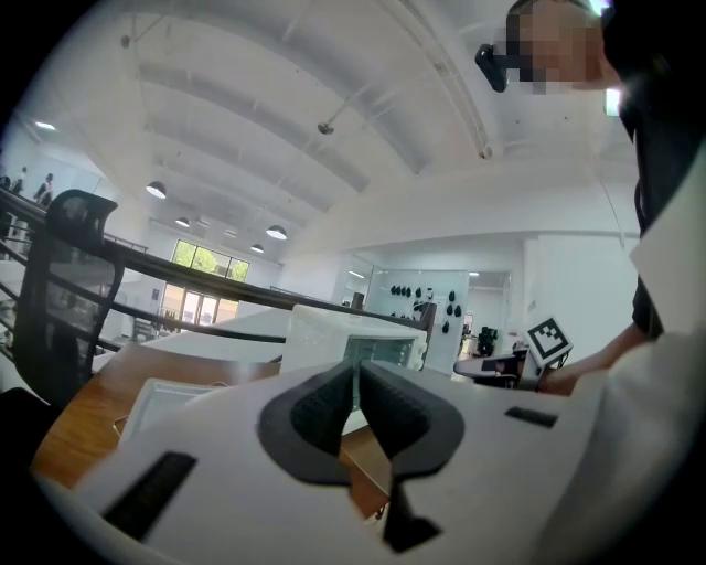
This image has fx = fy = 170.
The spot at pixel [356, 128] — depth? roughly 219 cm
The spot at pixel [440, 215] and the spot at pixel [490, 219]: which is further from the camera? the spot at pixel [440, 215]
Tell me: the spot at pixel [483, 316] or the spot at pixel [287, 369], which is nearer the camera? the spot at pixel [287, 369]
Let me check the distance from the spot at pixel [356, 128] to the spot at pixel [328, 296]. roughly 349 cm
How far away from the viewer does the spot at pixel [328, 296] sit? roughly 401 cm
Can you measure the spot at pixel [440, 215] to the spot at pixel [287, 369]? roughly 250 cm
